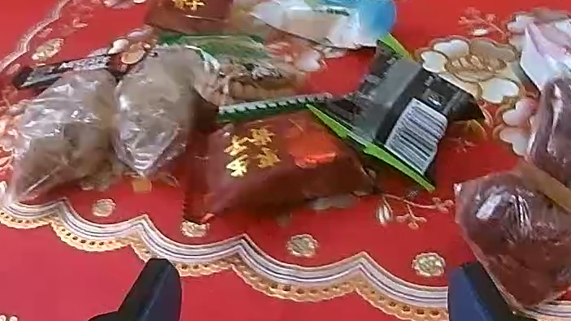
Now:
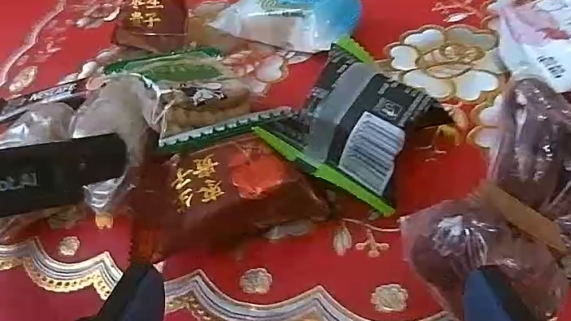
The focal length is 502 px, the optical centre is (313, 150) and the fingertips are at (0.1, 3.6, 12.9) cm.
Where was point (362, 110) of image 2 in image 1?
[410, 97]
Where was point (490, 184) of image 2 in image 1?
[528, 163]
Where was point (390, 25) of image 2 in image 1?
[420, 32]
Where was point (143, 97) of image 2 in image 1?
[196, 70]
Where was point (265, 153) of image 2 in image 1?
[318, 129]
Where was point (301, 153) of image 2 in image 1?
[350, 131]
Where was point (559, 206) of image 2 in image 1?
out of view
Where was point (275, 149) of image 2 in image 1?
[327, 126]
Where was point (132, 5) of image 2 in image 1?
out of view
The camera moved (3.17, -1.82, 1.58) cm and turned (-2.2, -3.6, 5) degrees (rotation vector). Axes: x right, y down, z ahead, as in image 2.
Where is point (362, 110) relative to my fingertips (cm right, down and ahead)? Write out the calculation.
Same point in image 1: (410, 97)
Lens distortion: small
Corrected for the turn = (410, 97) rotated by (2.2, 3.6, -5) degrees = (438, 67)
Disparity in x = 438 − 362 = 76 px
Pixels from centre = 438 − 313 = 125 px
Depth = (focal length × move right − pixels from centre × move ahead) / disparity = (502 × 3.17 − 125 × 1.58) / 76 = (1591.34 − 197.5) / 76 = 1393.84 / 76 = 18.3 cm
Right of the camera = (x − centre x) × depth / focal length = (362 − 313) × 18.3 / 502 = 1.8 cm
Down from the camera = (y − centre y) × depth / focal length = (110 − 150) × 18.3 / 502 = -1.5 cm
Offset = (right, down, depth) − fingertips = (1.8, -1.5, 18.3) − (0.1, 3.6, 12.9) = (1.7, -5.1, 5.4) cm
Would the fingertips close on that exact spot? no
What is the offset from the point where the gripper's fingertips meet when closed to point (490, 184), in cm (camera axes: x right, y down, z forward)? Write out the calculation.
Same point in image 1: (528, 163)
Lens distortion: too large to triangulate
Depth by eye ≈ 13.8 cm
Right of the camera ≈ 5.1 cm
Down from the camera ≈ 1.0 cm
Offset = (right, down, depth) − fingertips = (5.1, 1.0, 13.8) − (0.1, 3.6, 12.9) = (5.0, -2.6, 0.9) cm
Would the fingertips close on that exact spot? no
